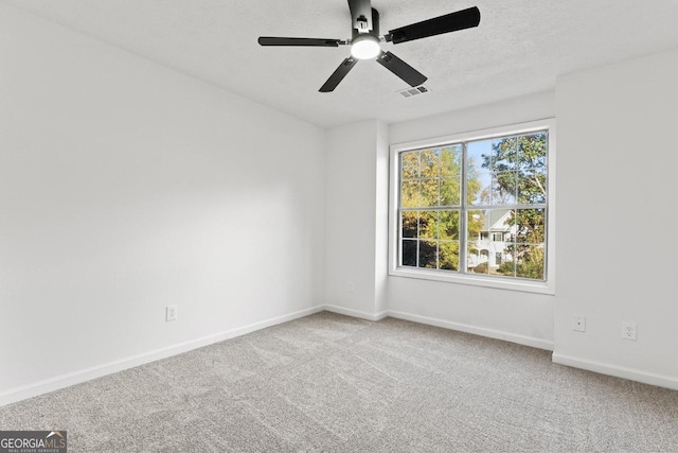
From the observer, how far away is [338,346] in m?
3.33

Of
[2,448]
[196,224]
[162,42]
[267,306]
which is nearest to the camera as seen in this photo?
[2,448]

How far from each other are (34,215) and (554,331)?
13.7ft

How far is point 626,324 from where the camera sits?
271 centimetres

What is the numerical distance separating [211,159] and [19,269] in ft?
5.46

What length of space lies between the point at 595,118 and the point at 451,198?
1.58 metres

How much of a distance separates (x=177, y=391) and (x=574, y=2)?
356cm

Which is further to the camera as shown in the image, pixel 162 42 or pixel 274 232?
pixel 274 232

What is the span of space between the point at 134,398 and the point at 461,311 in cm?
315

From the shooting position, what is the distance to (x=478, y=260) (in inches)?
155

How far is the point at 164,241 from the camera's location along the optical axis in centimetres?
299

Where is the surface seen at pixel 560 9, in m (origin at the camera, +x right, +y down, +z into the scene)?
(1.36, -1.33, 2.12)

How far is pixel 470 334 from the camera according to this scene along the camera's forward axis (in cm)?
374

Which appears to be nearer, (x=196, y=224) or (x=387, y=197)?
(x=196, y=224)

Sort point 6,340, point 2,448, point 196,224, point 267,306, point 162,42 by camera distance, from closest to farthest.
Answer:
point 2,448
point 6,340
point 162,42
point 196,224
point 267,306

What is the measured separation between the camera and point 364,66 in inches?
115

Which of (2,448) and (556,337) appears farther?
(556,337)

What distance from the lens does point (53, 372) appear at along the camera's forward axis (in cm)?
236

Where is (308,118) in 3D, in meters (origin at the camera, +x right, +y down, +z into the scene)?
(-0.37, -1.34, 4.29)

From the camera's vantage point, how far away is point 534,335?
3.40m

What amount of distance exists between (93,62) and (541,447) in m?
3.84

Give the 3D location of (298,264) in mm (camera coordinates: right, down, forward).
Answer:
(-512, 479, 4340)

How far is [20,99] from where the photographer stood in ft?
7.37
